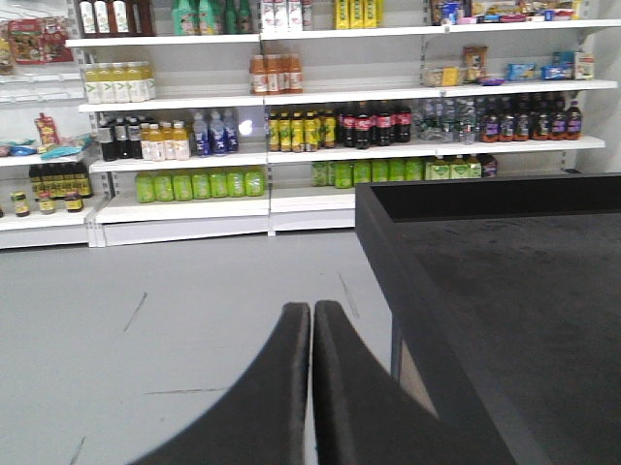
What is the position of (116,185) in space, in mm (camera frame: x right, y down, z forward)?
(-1076, -182, 2719)

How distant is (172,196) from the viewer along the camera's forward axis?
2.558 metres

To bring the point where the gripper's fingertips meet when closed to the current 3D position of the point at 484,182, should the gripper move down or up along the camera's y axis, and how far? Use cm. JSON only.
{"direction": "up", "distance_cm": 9.6}

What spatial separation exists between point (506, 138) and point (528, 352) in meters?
2.176

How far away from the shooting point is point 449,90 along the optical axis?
2.353 m

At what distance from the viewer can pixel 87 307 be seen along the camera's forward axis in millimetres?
1898

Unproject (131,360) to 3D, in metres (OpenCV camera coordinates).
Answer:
(-0.578, 0.469, 1.583)

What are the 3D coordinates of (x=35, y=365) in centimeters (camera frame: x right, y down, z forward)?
(-88.4, 48.1, 157.5)

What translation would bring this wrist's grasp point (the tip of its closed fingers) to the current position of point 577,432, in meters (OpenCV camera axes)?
(0.237, 0.160, 0.305)

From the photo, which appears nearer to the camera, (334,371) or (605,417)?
(334,371)

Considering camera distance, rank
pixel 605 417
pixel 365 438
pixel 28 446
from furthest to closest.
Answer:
pixel 28 446, pixel 605 417, pixel 365 438

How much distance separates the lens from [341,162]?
2.613 m

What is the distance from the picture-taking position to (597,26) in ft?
7.669

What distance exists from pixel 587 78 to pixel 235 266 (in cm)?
201.3

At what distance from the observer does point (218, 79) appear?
8.359 ft

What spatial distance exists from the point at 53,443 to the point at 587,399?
130.2cm

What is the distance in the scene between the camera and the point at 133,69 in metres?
2.262

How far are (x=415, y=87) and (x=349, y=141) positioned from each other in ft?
1.551

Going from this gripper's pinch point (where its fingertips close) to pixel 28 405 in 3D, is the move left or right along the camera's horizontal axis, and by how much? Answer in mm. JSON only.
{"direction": "left", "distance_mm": 809}

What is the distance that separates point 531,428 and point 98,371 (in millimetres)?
1437

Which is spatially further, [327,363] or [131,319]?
[131,319]

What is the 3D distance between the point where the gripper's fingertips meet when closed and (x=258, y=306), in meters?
1.780

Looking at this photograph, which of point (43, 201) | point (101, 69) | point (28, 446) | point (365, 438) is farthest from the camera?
point (43, 201)

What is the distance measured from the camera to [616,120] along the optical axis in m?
2.581

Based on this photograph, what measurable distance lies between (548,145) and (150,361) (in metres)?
2.106

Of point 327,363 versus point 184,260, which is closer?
point 327,363

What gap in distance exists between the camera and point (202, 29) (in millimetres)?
2211
